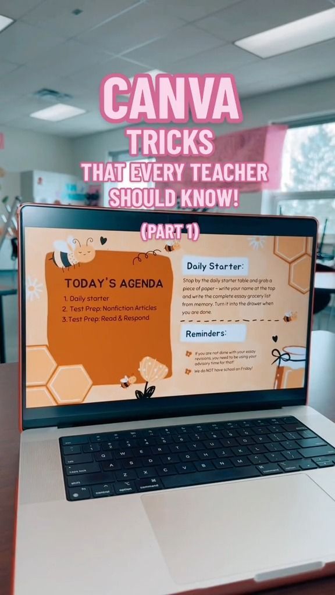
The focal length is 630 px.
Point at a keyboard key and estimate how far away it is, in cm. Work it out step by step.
Position in the image: (209, 476)
Edge pixels: (163, 482), (259, 472)
Size in the image = sqrt((259 - 163)^2 + (482 - 472)^2) = 97 px
Physical size ≈ 9.5 cm
Distance = focal length * physical size / size in the image = 630 * 9.5 / 97 = 61.7 cm
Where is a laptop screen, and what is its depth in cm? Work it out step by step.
Position in the image: (163, 314)
Edge pixels: (25, 321), (309, 307)
Size in the image = sqrt((309 - 25)^2 + (321 - 307)^2) = 284 px
Physical size ≈ 33.1 cm
Distance = focal length * physical size / size in the image = 630 * 33.1 / 284 = 73.4 cm
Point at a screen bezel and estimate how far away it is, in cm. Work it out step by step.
Position in the image: (171, 401)
Edge pixels: (21, 335), (312, 287)
Size in the image = sqrt((312 - 21)^2 + (335 - 287)^2) = 295 px
Physical size ≈ 34.1 cm
Distance = focal length * physical size / size in the image = 630 * 34.1 / 295 = 72.8 cm
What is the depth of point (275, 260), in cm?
77.5
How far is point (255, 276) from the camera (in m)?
0.770
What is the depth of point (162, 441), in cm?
67.8
